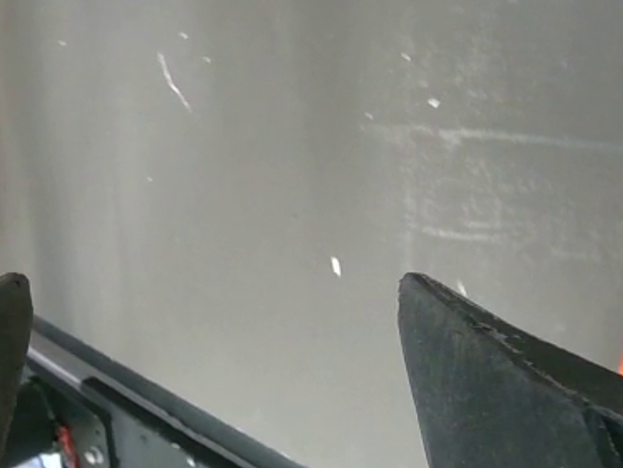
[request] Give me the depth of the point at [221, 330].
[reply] 37.3 centimetres
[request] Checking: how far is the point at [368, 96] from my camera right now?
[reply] 26.7 centimetres
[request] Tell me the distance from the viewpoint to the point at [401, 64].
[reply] 25.4 centimetres
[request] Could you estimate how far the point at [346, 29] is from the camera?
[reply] 26.5 centimetres
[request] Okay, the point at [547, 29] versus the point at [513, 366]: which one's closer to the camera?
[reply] The point at [513, 366]
